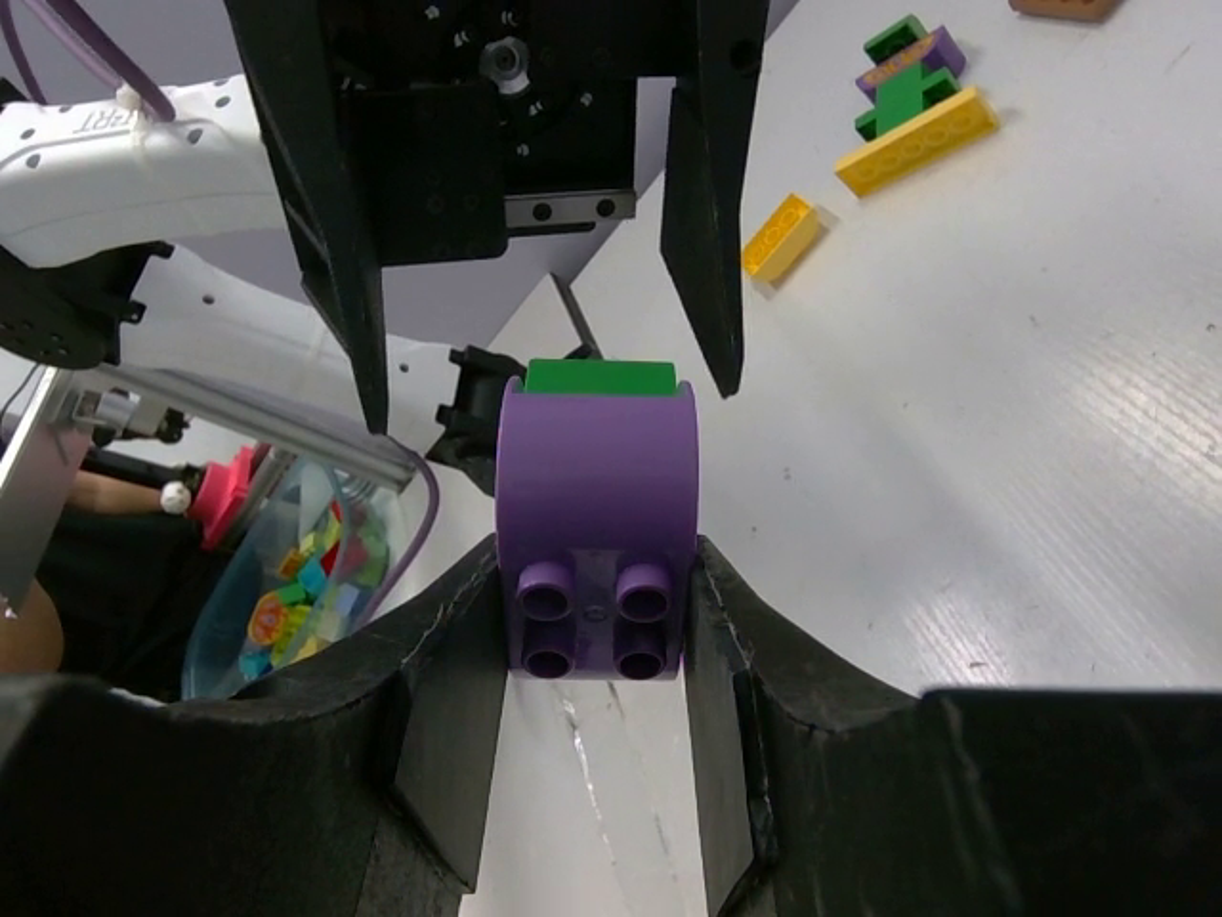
The purple lego at 596,469: how wide (meters)? Round it.

0.03 meters.

Let me know the depth of the purple lego at 596,469.
A: 0.32 meters
B: 0.53 meters
C: 0.20 meters
D: 0.12 meters

D

